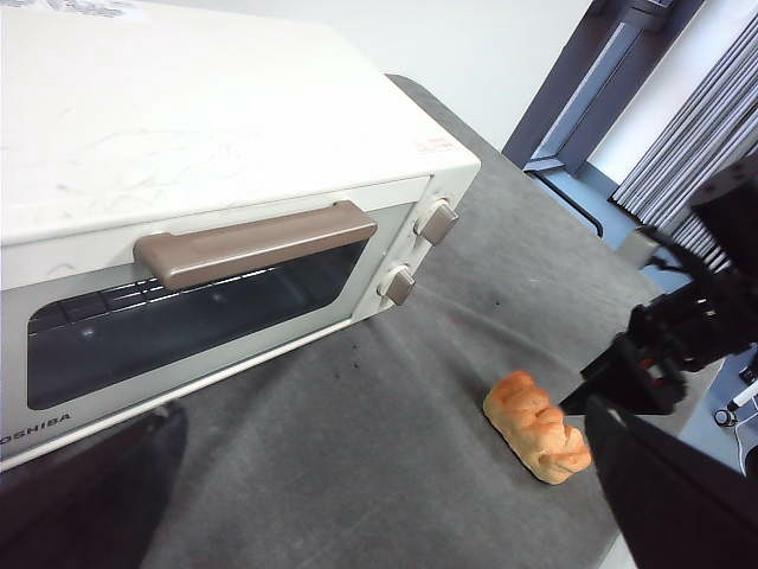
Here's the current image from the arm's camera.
how much further forward from the gripper tips to the bread
Answer in centimeters. Roughly is fine. Tell me briefly. Answer: Roughly 30 cm ahead of the tips.
